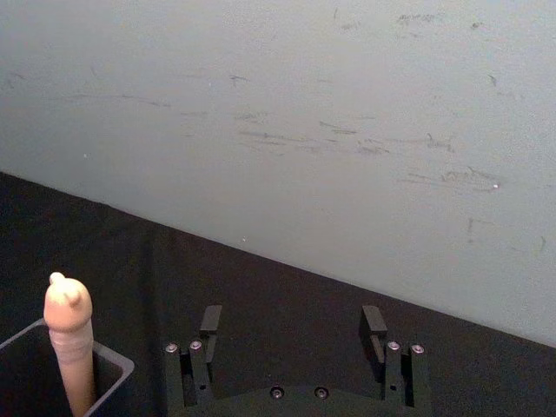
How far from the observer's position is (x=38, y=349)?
173 mm

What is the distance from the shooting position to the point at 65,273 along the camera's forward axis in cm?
39.5

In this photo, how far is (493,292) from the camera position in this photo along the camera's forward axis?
13.90 inches

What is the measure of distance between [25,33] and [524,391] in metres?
0.732

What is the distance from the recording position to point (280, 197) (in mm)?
416

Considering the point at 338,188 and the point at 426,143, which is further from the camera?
the point at 338,188

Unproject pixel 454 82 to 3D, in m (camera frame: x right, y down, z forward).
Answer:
(0.156, -0.111, 0.296)

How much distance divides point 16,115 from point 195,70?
1.238ft

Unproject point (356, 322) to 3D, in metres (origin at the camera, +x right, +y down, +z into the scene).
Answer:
(0.085, 0.120, 0.360)

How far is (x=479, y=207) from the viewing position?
32.8 cm

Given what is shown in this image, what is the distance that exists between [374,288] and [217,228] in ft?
0.728

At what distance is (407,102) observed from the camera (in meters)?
0.317

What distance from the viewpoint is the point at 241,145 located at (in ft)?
1.341

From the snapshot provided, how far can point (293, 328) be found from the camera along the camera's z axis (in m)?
0.348

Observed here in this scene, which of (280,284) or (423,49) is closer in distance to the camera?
(423,49)

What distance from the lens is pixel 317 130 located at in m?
0.363

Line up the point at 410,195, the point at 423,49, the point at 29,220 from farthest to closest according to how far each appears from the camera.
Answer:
the point at 29,220 → the point at 410,195 → the point at 423,49

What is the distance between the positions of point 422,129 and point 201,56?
251 millimetres

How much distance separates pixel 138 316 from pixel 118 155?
0.856ft

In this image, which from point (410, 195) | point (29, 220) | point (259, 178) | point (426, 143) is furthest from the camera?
point (29, 220)

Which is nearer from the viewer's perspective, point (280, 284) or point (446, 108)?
point (446, 108)

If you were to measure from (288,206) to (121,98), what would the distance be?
270 mm

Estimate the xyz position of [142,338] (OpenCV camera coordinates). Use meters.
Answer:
(-0.129, 0.124, 0.326)
